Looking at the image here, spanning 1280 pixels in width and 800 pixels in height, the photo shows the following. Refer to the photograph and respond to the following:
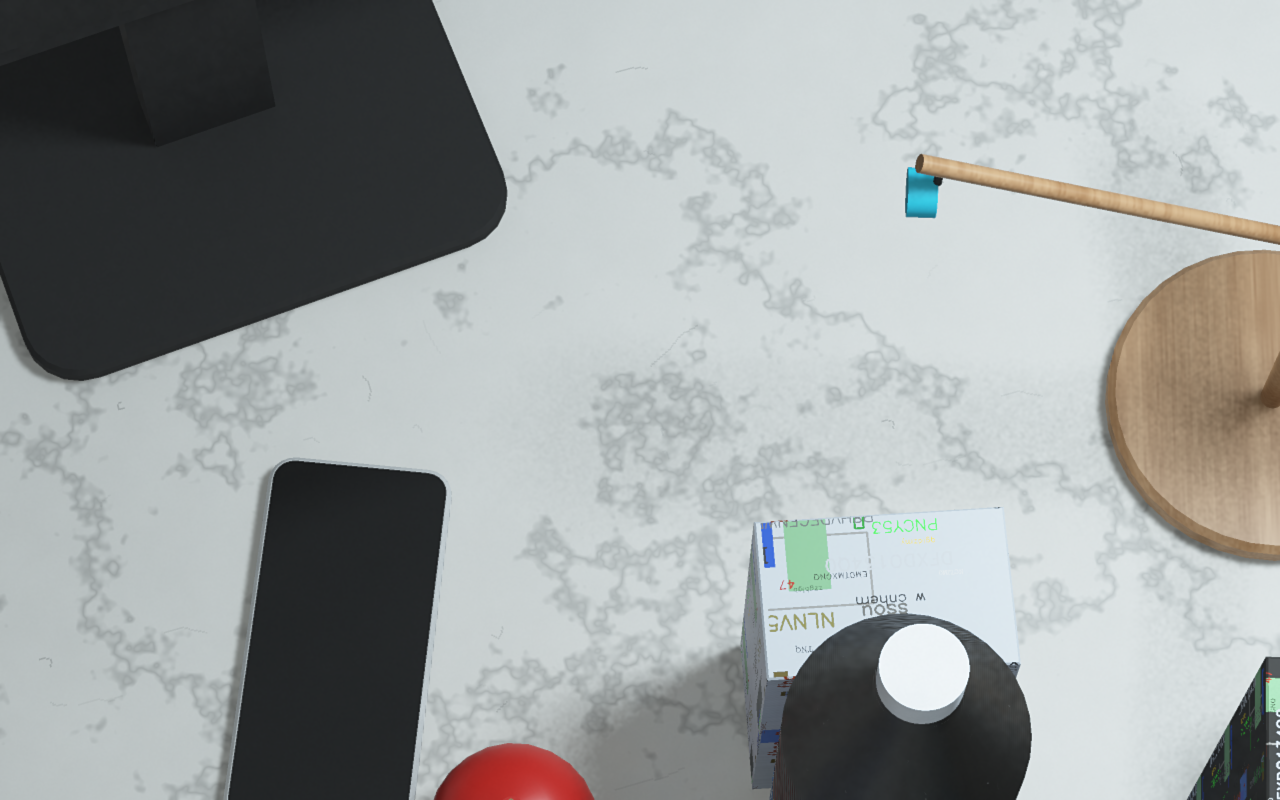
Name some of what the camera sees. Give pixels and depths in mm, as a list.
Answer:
- bottle (903,717): 1245 mm

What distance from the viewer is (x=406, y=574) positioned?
1567 millimetres

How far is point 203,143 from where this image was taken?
163.6 cm

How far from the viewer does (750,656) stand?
1.496 m

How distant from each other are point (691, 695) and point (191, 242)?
0.295 m

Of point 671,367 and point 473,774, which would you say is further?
point 671,367

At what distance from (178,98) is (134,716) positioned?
26.5 cm

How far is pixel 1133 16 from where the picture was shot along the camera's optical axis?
1.673 metres

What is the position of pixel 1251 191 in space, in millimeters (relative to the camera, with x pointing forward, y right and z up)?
(1642, 269, 92)

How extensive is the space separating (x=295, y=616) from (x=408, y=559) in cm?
5.3

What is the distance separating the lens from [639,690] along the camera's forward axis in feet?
5.112

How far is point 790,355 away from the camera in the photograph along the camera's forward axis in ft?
5.292

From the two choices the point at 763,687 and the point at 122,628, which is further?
the point at 122,628

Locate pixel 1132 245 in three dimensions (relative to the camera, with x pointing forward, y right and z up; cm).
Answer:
(163.3, 21.5, 6.8)

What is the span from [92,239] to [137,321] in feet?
0.144

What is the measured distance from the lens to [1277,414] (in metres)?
1.590

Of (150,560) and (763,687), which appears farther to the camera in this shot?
(150,560)

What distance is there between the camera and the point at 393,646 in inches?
61.24
